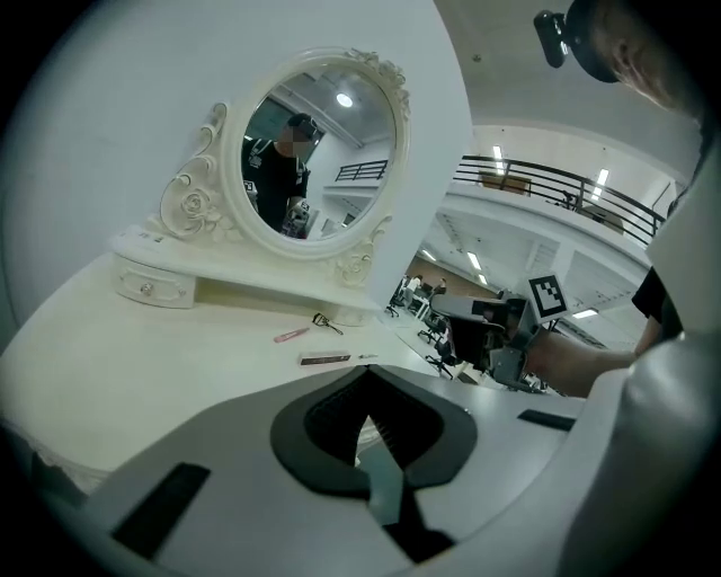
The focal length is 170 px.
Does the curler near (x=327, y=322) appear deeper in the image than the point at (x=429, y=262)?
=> No.
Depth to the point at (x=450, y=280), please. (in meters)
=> 4.697 meters.
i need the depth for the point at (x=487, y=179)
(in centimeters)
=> 236.5 centimeters.
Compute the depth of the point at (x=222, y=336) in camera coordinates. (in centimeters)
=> 26.2 centimeters.
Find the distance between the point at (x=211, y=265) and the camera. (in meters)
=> 0.288 meters.
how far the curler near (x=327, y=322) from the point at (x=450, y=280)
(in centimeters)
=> 499.6 centimeters.
